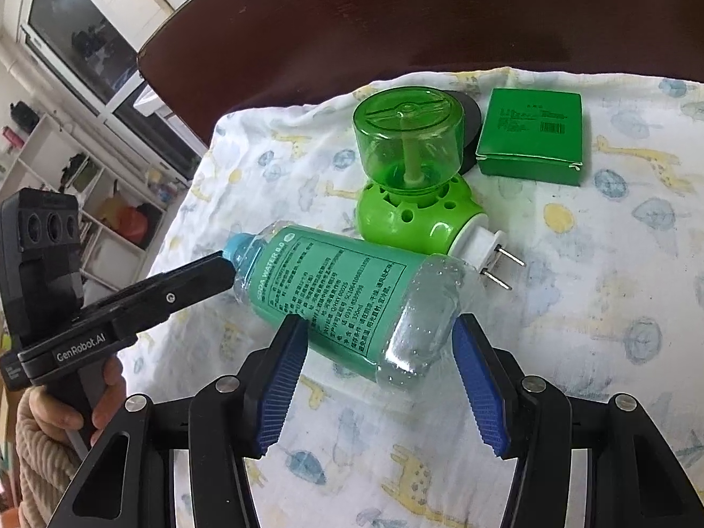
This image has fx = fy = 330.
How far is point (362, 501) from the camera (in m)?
0.119
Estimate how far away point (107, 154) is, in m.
1.507
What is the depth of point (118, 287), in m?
1.617
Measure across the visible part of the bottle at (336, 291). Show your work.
True size ≈ 4.6 cm
Edges: (312, 347), (360, 240)
Size in pixels = √((360 − 312)² + (347 − 240)²) = 117 px
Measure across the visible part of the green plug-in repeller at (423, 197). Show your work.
True size ≈ 5.4 cm
Edges: (358, 223), (465, 182)
Size in pixels = √((465 − 358)² + (223 − 182)²) = 115 px
